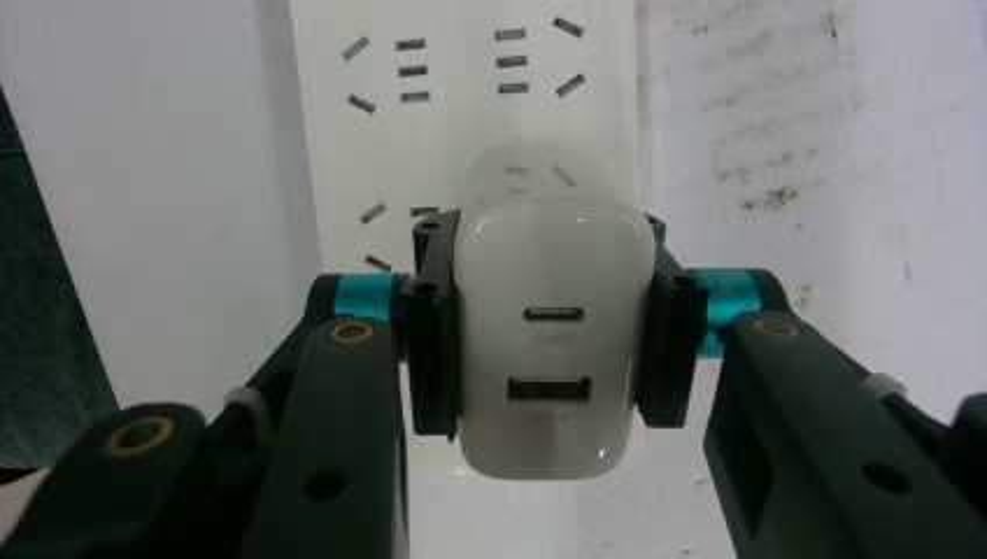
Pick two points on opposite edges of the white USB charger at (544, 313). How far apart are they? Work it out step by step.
True span ≈ 3.2 cm
Opposite edges: (462, 313), (643, 313)
Apparent span = 643 - 462 = 181 px
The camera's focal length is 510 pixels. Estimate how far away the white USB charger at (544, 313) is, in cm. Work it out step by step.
Depth = focal length × true span / apparent span = 510 × 3.2 / 181 = 9.0 cm
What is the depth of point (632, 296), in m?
0.09
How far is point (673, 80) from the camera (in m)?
0.15
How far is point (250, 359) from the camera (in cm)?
18.2
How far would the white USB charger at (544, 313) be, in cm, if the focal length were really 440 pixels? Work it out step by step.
Depth = focal length × true span / apparent span = 440 × 3.2 / 181 = 7.8 cm
